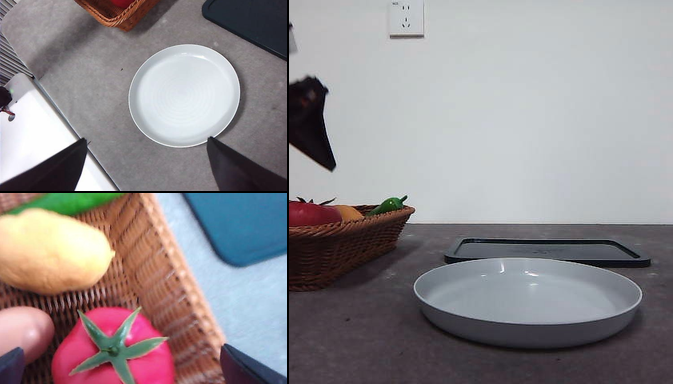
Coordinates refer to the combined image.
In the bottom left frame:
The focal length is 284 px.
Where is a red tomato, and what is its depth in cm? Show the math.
Location: (113, 380)
Opposite edges: (51, 371), (174, 371)
Span in pixels = 174 - 51 = 123 px
Real span ≈ 7.6 cm
Distance = focal length · real span / span in pixels = 284 · 7.6 / 123 = 17.5 cm
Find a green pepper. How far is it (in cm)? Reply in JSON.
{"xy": [68, 196], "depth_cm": 24.6}
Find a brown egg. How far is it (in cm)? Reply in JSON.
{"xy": [8, 335], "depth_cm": 19.5}
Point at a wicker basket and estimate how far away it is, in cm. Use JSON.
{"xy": [169, 278], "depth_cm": 22.0}
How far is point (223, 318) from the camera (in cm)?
26.9
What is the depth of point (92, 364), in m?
0.162
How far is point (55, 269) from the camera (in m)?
0.205
